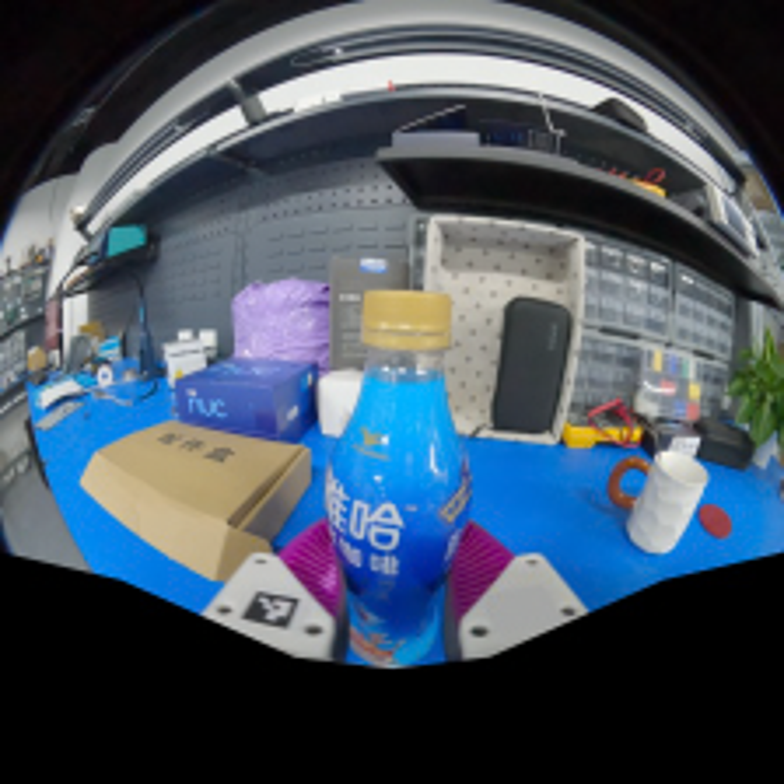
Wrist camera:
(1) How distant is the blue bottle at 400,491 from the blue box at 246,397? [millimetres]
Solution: About 355 millimetres.
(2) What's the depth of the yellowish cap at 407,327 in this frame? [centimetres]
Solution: Roughly 8.2 centimetres from the viewpoint.
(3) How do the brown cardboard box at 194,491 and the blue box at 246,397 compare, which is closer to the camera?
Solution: Looks like the brown cardboard box.
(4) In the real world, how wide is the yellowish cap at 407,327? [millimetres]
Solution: My estimate is 16 millimetres.
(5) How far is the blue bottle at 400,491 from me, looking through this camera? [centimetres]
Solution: Around 8.4 centimetres.
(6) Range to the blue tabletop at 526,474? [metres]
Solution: About 0.381 metres.
